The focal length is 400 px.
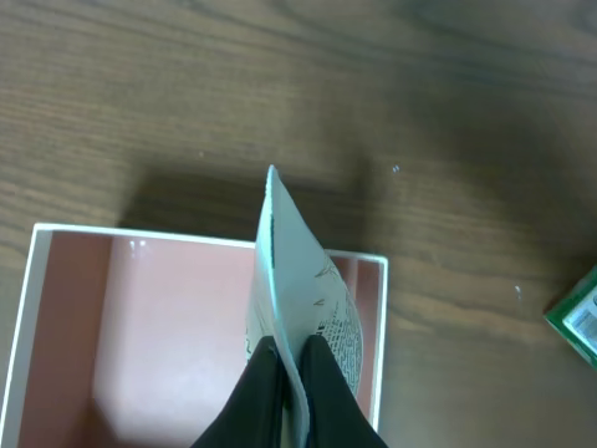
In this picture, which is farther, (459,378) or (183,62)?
(183,62)

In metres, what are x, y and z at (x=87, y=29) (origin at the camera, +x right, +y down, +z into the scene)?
(-0.170, -0.157, 0.319)

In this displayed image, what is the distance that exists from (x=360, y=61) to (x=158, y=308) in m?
0.24

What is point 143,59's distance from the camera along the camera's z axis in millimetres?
317

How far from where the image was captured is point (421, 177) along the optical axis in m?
0.31

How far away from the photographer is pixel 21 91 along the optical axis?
0.31 metres

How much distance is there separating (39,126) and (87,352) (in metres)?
0.18

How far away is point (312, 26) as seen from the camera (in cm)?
32.0

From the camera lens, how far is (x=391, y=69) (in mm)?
317

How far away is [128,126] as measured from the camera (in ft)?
1.02

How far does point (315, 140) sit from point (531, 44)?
0.617 feet

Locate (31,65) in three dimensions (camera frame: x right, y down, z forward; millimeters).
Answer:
(-214, -127, 316)

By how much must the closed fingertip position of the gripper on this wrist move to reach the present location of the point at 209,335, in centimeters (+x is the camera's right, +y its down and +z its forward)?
(-6.3, 4.7, 20.1)

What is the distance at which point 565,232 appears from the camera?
11.98 inches

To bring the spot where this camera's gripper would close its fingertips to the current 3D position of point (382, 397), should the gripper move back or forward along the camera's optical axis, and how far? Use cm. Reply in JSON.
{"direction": "forward", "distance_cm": 19.8}

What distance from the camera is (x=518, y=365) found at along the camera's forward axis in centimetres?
29.5

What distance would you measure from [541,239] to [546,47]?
0.15m

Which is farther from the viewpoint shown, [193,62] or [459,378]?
[193,62]

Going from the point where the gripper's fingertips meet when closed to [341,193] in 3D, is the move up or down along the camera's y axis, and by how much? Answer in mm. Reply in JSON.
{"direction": "up", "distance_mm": 57}

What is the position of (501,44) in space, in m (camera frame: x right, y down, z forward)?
(0.161, -0.142, 0.319)

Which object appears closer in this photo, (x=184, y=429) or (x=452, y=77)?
(x=184, y=429)

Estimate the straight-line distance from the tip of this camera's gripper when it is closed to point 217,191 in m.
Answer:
0.23

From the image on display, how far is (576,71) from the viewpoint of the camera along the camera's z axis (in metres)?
0.32

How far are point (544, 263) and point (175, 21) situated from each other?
34.1 cm
